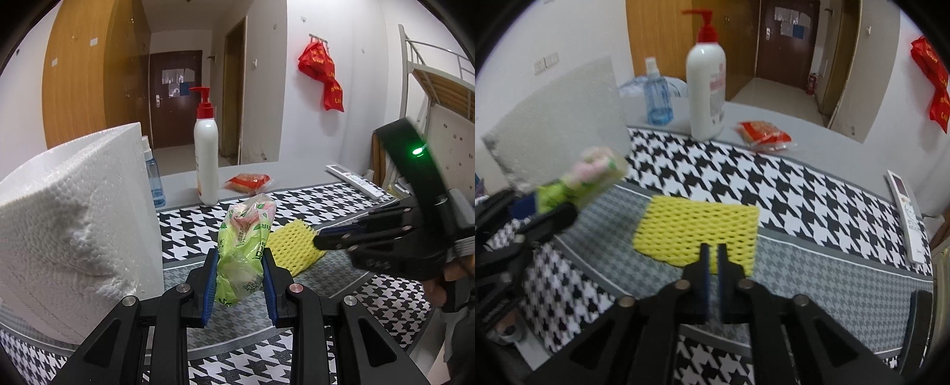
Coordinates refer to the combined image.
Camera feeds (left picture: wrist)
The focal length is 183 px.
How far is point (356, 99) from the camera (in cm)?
130.1
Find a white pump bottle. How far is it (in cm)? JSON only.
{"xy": [205, 160], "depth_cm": 27.5}
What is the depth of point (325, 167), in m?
0.488
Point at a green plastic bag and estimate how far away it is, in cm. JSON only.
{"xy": [244, 252], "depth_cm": 10.7}
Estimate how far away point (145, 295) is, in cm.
9.9
